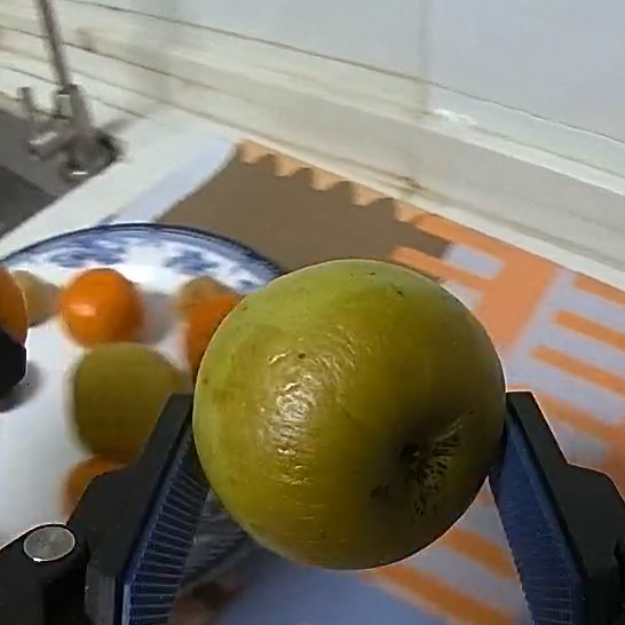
will need to grip the large yellow-green apple, how wide is it
In inches, please. Number only.
Answer:
1.9
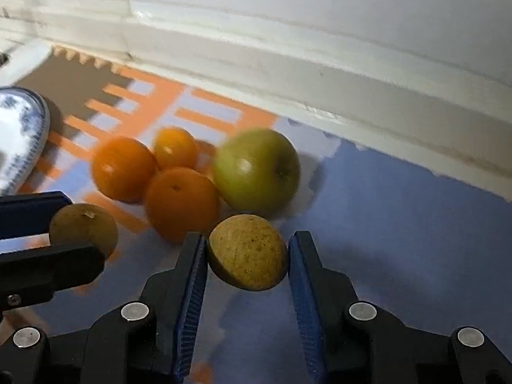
will need to grip the tan speckled round fruit near x=246, y=248, how wide is it
In inches, please. Number only.
Answer:
1.0
